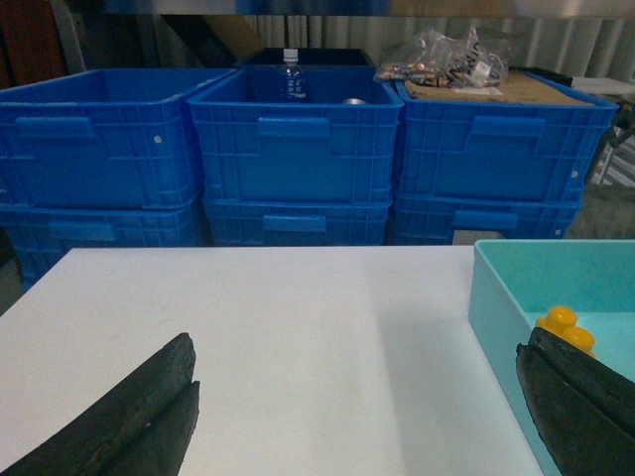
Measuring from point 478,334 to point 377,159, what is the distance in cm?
29.7

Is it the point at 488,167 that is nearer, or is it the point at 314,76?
the point at 488,167

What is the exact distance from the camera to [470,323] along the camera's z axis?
0.47 meters

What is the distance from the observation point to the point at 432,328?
18.24 inches

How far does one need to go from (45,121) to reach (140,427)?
24.10 inches

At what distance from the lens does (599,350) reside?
0.43m

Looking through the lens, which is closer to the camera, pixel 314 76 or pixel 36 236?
pixel 36 236

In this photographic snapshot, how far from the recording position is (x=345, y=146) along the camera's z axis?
0.59 meters

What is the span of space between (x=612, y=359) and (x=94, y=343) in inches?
21.92

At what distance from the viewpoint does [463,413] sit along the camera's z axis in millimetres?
365

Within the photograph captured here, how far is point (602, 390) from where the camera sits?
77 mm

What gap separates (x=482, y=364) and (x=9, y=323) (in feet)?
1.76

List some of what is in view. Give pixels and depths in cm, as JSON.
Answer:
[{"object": "blue box", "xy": [497, 287], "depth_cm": 37.9}]

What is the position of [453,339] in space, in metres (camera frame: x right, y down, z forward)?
(0.142, 0.103, 0.448)

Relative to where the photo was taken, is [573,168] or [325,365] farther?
[573,168]

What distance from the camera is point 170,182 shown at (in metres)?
0.59

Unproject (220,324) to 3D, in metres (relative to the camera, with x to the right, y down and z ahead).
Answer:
(-0.125, 0.091, 0.472)

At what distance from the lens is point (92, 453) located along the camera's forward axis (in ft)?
0.21
